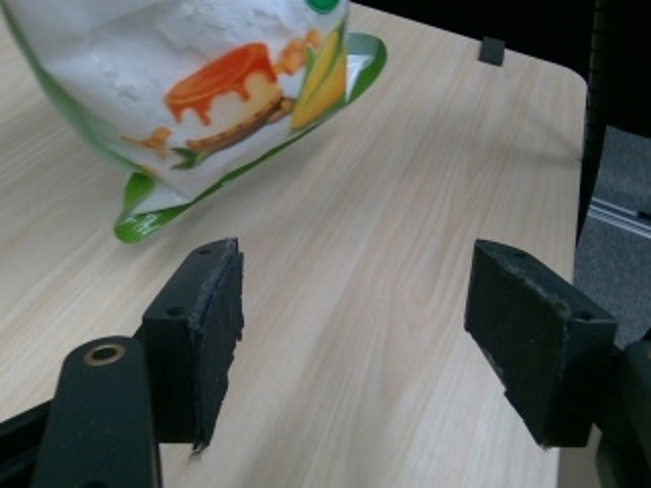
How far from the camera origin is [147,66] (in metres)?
0.150

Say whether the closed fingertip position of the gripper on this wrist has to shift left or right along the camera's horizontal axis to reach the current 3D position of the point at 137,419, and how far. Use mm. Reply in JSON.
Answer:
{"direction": "left", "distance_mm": 31}

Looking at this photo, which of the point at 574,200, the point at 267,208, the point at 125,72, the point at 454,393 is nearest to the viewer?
the point at 125,72

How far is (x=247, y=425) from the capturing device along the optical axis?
16.7cm

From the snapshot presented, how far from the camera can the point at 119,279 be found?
20.0 cm

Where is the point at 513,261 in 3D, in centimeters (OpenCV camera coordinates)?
(3.9, 0.4, 9.2)

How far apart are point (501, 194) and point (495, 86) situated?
0.427ft

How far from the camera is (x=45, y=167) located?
9.35 inches

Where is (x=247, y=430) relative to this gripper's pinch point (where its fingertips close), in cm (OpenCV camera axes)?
(-3.8, 6.4, 5.4)

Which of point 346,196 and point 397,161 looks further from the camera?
point 397,161

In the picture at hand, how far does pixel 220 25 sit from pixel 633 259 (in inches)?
49.88

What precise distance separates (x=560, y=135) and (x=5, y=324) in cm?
35.3

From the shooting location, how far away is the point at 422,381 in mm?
187

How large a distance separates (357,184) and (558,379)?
196 millimetres

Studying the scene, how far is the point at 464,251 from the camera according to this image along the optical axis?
0.237 meters

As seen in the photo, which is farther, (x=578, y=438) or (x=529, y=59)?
(x=529, y=59)

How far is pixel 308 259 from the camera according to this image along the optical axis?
22.1 cm

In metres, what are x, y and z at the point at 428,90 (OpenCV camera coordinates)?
(0.078, -0.117, 0.337)

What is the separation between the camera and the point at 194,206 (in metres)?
0.234

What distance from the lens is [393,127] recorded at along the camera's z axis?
0.301m

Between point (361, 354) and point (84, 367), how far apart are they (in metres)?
0.142

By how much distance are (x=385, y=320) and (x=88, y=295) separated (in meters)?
0.134

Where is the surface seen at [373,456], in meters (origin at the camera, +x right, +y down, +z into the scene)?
(0.018, 0.080, 0.166)

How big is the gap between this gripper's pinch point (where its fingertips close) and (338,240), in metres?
0.119

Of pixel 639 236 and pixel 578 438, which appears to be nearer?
pixel 578 438

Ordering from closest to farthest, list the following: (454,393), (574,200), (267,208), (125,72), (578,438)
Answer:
(578,438) → (125,72) → (454,393) → (267,208) → (574,200)

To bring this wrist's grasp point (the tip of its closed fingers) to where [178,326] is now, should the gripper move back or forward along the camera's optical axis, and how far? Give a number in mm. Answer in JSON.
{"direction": "back", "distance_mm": 44}
